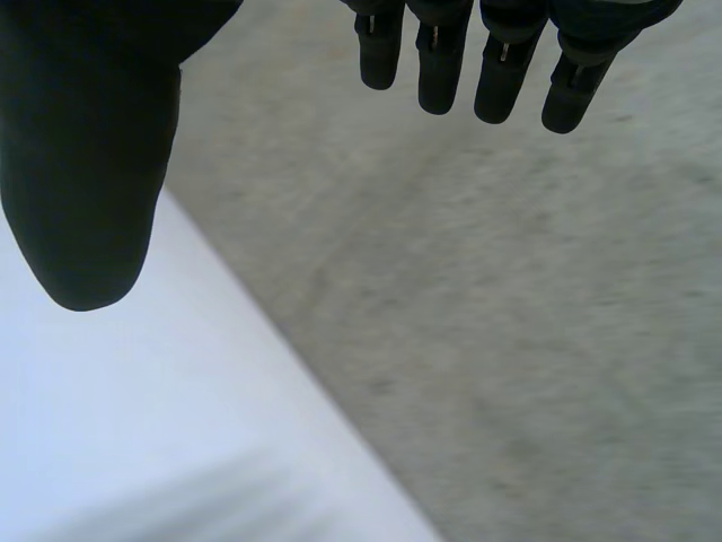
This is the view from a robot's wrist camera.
foreground pick, the spot at pixel (339,156) vs the spot at pixel (293,393):
the spot at pixel (293,393)
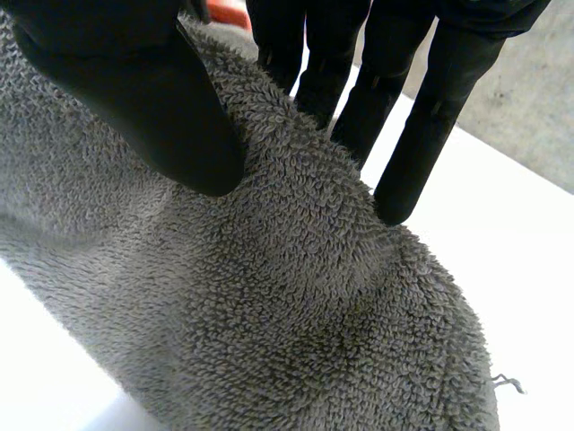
foreground pick, the spot at pixel (469,148) vs the table near (502,233):
the table near (502,233)
